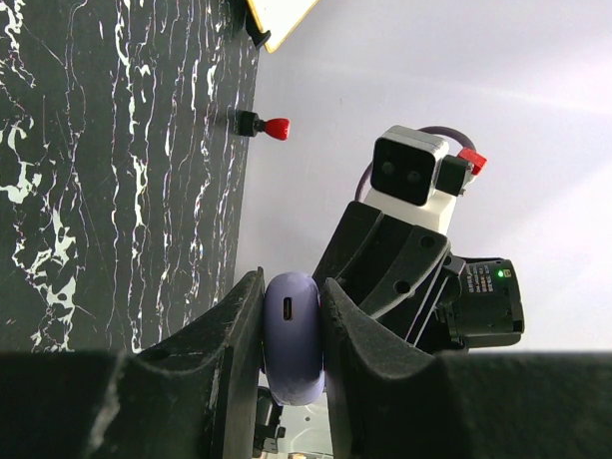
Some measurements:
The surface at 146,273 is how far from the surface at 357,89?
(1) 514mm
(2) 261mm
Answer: (1)
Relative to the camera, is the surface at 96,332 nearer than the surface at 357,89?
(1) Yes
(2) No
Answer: (1)
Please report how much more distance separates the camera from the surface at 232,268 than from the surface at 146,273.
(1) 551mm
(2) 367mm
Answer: (2)
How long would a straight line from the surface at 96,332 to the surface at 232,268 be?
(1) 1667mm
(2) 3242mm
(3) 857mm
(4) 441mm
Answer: (4)
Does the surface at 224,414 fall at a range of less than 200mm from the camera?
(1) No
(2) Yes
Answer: (2)
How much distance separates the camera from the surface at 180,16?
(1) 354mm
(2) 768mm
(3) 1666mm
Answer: (1)
